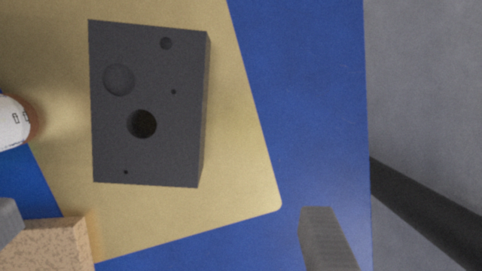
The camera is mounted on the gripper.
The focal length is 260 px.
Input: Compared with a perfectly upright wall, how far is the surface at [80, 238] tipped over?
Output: approximately 1 deg
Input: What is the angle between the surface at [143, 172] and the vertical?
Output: approximately 90 deg
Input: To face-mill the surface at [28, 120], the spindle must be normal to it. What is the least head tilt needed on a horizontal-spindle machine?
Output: approximately 1 deg
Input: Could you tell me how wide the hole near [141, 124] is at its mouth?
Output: approximately 2.9 cm
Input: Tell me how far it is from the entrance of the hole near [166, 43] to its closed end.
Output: approximately 0.7 cm
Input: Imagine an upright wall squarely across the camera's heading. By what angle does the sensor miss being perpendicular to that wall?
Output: approximately 13 deg
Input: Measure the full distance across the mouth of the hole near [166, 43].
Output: approximately 1.2 cm
